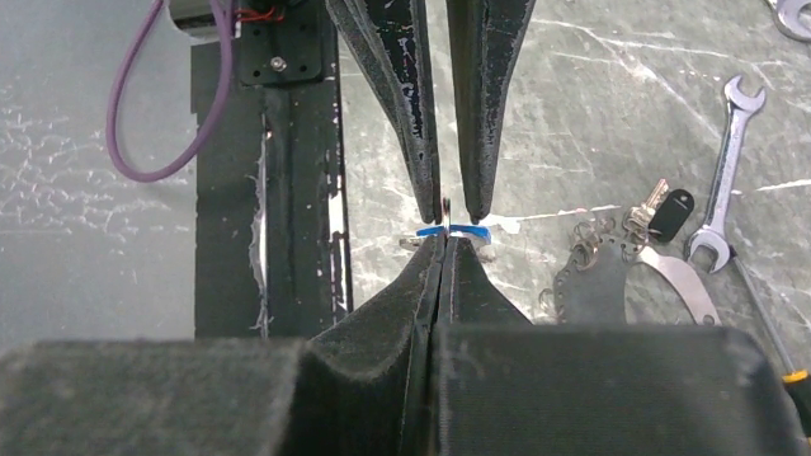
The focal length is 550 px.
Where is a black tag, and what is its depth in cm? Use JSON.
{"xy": [675, 208], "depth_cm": 43.7}
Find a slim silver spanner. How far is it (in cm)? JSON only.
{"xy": [743, 106], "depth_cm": 45.8}
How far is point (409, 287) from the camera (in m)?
0.103
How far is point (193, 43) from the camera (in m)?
0.484
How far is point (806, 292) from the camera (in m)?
0.420
